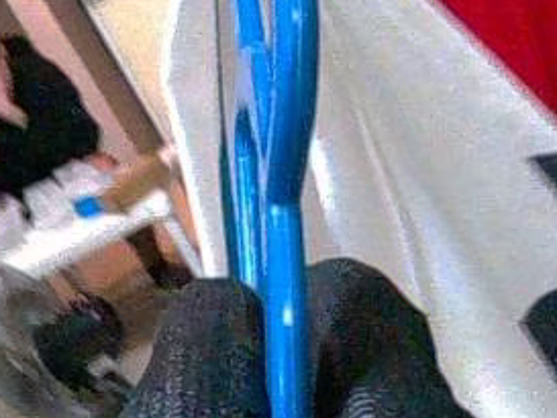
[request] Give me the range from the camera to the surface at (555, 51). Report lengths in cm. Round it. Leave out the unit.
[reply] 87
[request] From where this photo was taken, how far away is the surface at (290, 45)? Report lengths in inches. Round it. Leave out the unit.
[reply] 3
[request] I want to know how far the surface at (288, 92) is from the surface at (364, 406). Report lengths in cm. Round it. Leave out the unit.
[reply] 3
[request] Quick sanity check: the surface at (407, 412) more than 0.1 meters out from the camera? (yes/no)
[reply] no
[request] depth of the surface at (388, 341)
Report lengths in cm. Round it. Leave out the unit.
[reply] 8
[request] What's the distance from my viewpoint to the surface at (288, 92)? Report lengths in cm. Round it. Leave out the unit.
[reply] 7
